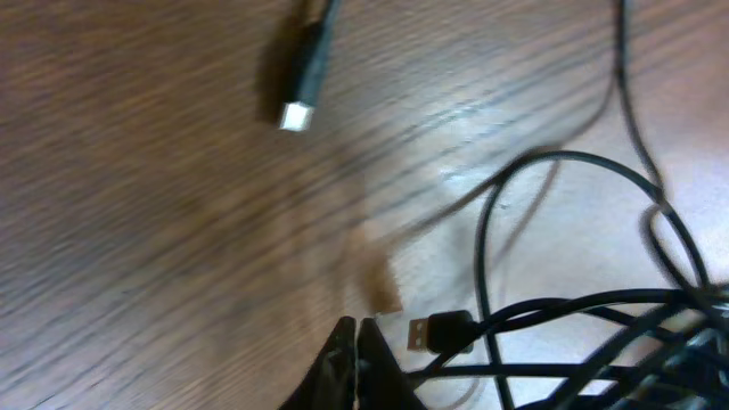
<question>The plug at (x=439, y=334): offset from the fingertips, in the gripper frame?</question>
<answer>1.3 in right, 1.7 in down, 1.8 in forward</answer>
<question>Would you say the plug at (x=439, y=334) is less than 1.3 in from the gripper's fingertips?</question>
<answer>nope</answer>
